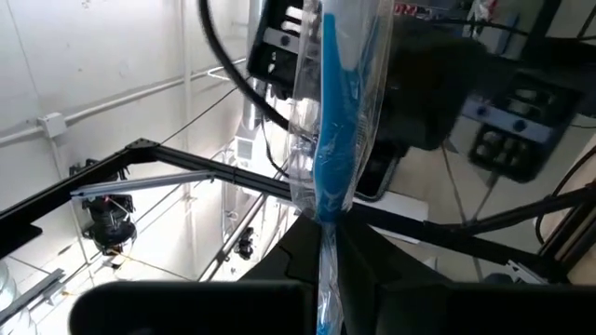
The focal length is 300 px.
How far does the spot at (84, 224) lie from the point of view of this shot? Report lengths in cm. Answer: 223 centimetres
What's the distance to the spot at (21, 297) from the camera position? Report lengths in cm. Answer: 137 centimetres
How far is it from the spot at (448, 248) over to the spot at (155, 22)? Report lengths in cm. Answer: 261 centimetres
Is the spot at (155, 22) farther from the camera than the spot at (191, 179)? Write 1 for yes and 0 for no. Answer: 1
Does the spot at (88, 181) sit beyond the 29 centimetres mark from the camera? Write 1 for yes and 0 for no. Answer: 1
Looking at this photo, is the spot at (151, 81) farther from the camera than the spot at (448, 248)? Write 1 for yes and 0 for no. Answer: 1
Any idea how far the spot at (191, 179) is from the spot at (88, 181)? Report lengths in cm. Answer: 21 centimetres
